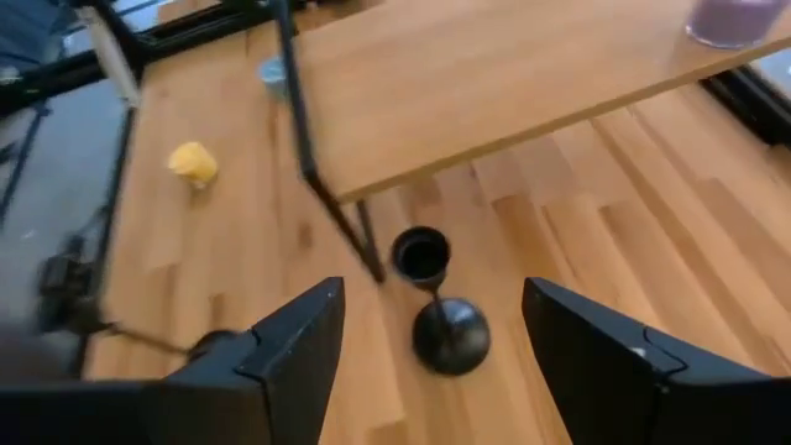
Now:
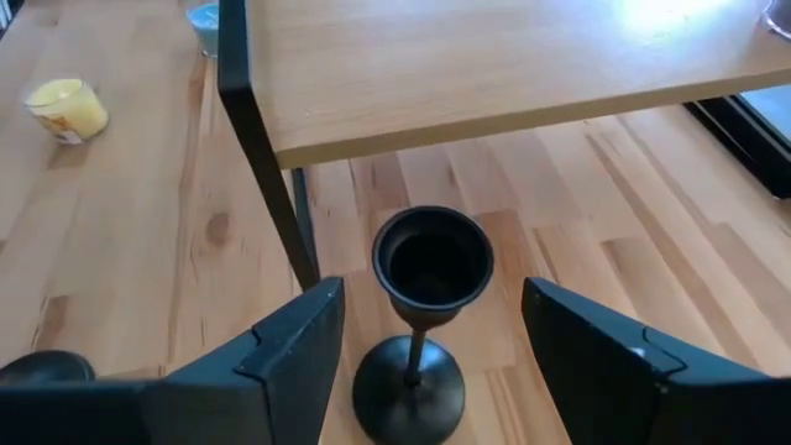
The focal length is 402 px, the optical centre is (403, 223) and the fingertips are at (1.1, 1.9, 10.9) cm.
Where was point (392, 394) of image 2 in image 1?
[438, 340]
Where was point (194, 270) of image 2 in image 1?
[294, 266]
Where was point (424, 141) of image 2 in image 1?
[446, 165]
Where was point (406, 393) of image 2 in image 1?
[446, 338]
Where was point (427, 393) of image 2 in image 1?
[458, 336]
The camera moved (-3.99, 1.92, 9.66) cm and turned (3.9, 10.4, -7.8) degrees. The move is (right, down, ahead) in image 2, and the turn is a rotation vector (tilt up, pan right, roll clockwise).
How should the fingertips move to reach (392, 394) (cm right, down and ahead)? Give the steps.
Match in image 1: (438, 340)
Lens distortion: small
Without the rotation = (438, 340) rotated by (-3.9, -10.4, 7.8) degrees = (346, 370)
Shift in x = 346 - 392 = -46 px
Pixels from centre = 346 - 403 = -57 px
Depth = (focal length * move right - pixels from centre * move ahead) / shift = (402 * (-3.99) - (-57) * 9.66) / (-46) = (-1603.98 - (-550.62)) / (-46) = -1053.36 / (-46) = 22.9 cm
Right of the camera = (x - centre x) * depth / focal length = (392 - 403) * 22.9 / 402 = -0.6 cm
Down from the camera = (y - centre y) * depth / focal length = (394 - 223) * 22.9 / 402 = 9.7 cm
From the fingertips = (right, down, depth) - fingertips = (-0.6, 9.7, 22.9) - (1.1, 1.9, 10.9) = (-1.7, 7.8, 12.0) cm
Would closing now pinch that exact spot? no
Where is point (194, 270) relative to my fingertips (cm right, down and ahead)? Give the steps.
Match in image 1: (294, 266)
Lens distortion: small, but the point shifts too little to triangulate reliably
Depth by eye ~ 29.0 cm
Right of the camera = (x - centre x) * depth / focal length = (194 - 403) * 29.0 / 402 = -15.1 cm
Down from the camera = (y - centre y) * depth / focal length = (270 - 223) * 29.0 / 402 = 3.4 cm
From the fingertips = (right, down, depth) - fingertips = (-15.1, 3.4, 29.0) - (1.1, 1.9, 10.9) = (-16.2, 1.5, 18.1) cm
Would closing now pinch that exact spot? no
